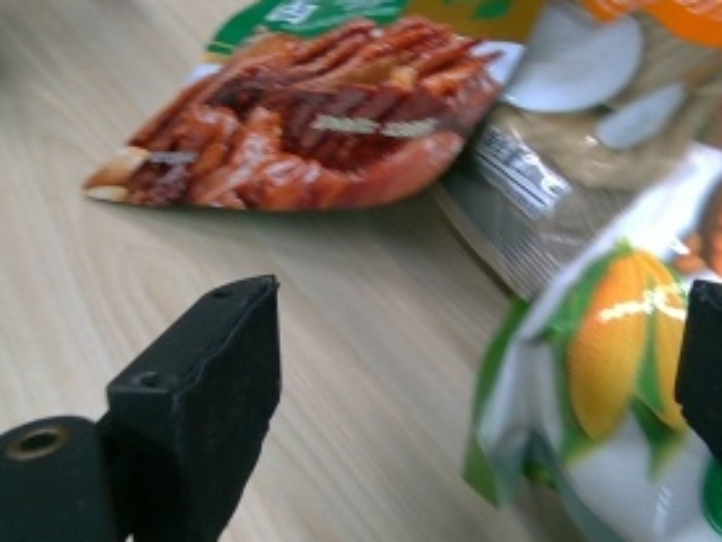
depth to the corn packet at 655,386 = 0.108 metres.
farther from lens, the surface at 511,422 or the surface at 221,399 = The surface at 511,422.
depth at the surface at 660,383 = 0.108 metres.
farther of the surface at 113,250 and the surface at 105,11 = The surface at 105,11.
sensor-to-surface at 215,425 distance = 0.075 metres.
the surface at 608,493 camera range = 0.107 metres.
